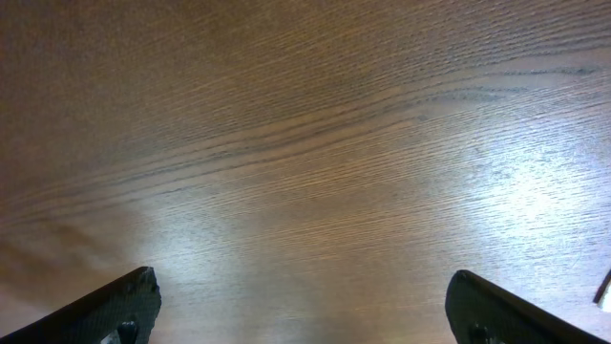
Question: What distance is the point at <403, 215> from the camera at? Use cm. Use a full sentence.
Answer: The point at <403, 215> is at a depth of 24.8 centimetres.

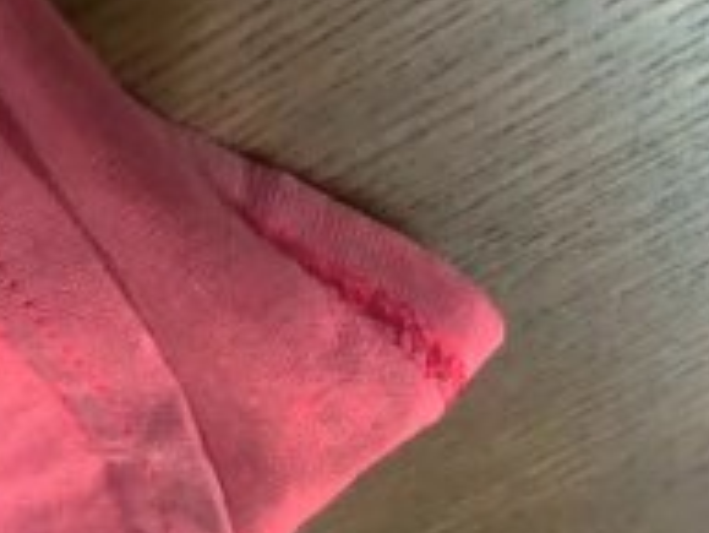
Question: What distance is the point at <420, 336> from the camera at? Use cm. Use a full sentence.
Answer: The point at <420, 336> is at a depth of 15.3 centimetres.

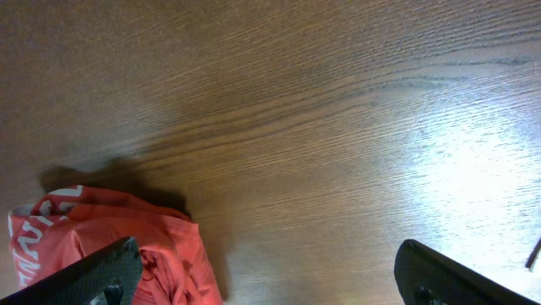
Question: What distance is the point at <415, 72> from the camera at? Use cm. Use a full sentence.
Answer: The point at <415, 72> is at a depth of 19.4 centimetres.

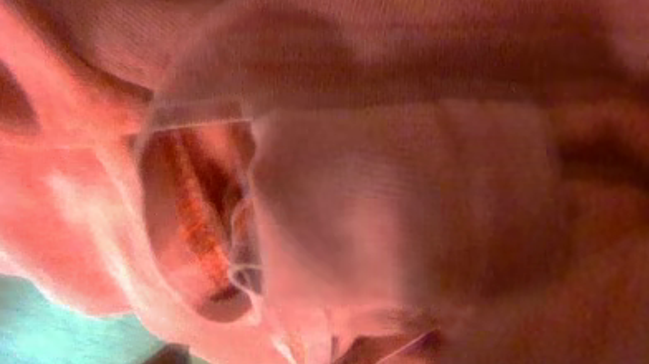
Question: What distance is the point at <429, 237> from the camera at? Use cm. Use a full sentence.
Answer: The point at <429, 237> is at a depth of 9.1 centimetres.

